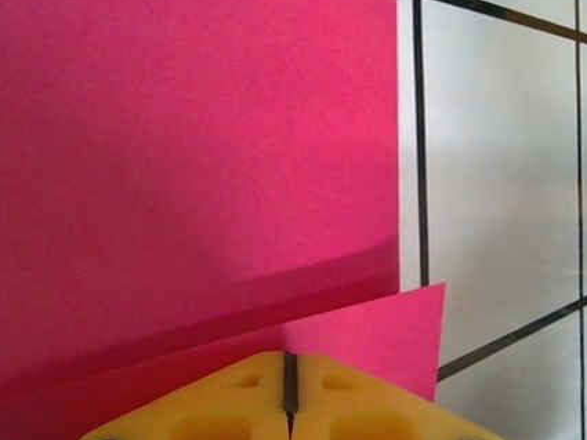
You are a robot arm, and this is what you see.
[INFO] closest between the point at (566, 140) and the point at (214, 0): the point at (214, 0)
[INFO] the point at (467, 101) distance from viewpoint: 15 cm
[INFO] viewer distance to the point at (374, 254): 13 cm
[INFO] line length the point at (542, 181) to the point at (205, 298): 13 cm
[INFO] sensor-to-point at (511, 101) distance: 17 cm
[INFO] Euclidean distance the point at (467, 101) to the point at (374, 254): 6 cm
